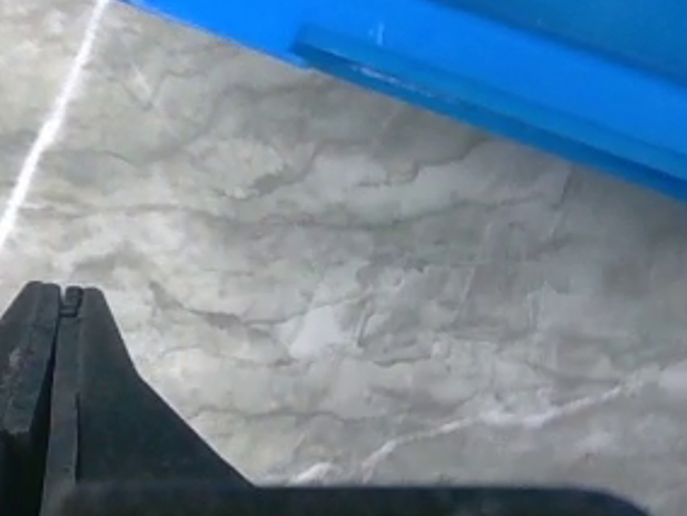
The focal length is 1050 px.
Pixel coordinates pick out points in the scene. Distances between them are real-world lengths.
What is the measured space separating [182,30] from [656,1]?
0.293 ft

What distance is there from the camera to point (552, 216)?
0.725ft

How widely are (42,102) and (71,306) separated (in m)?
0.10

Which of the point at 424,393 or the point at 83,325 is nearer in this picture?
the point at 83,325

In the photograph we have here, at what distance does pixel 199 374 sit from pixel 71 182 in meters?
0.05

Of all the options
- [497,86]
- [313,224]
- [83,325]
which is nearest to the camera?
[83,325]

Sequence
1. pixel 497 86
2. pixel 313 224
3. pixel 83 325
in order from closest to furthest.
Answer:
1. pixel 83 325
2. pixel 497 86
3. pixel 313 224

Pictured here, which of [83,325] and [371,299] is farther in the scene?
[371,299]

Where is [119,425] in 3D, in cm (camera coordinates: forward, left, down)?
(9.0, 1.9, 1.5)

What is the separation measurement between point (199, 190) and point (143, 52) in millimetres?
31

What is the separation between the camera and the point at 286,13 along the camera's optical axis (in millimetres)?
157

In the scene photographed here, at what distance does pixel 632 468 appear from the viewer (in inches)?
9.12

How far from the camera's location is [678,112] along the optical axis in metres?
0.16

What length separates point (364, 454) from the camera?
0.23m

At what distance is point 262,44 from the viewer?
0.16 meters

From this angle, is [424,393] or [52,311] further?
[424,393]

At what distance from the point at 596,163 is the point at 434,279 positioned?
2.20 inches

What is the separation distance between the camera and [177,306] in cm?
22.3

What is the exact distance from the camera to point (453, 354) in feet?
0.74

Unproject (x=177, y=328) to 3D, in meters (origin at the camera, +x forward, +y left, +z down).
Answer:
(0.224, 0.036, 0.015)

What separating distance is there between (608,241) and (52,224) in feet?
0.37

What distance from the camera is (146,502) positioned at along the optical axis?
0.03 metres

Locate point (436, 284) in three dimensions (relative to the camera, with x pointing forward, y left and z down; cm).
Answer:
(22.3, -1.7, 0.5)
